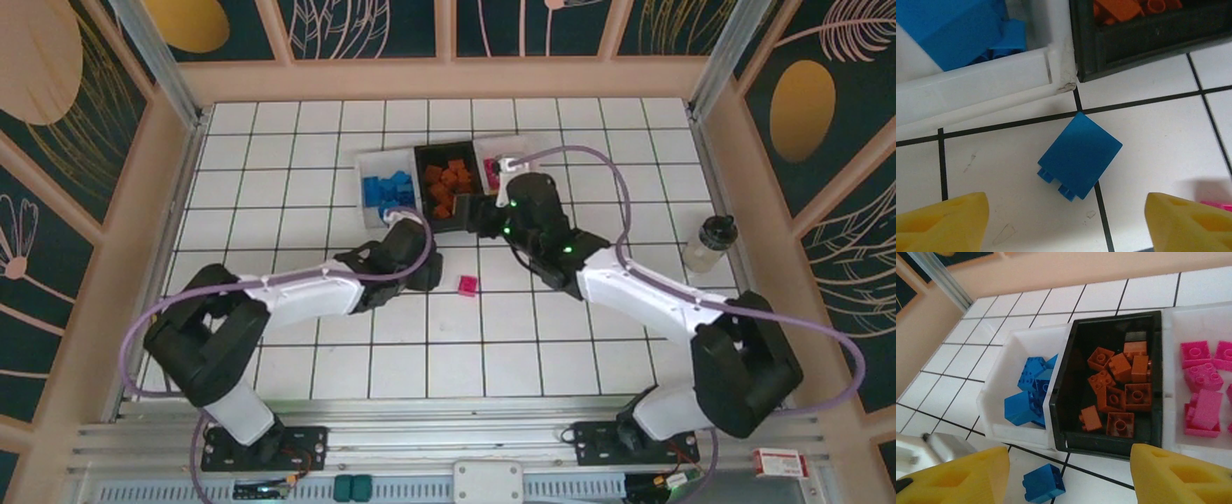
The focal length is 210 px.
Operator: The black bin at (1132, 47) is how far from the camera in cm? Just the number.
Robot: 12.0
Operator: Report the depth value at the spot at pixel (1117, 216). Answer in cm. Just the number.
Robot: 13.8
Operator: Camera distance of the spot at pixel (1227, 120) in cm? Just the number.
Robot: 16.0
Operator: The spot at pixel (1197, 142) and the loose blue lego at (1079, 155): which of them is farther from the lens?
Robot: spot at pixel (1197, 142)
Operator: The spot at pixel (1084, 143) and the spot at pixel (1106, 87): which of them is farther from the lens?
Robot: spot at pixel (1106, 87)
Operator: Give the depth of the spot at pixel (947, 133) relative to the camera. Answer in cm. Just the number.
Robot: 14.4
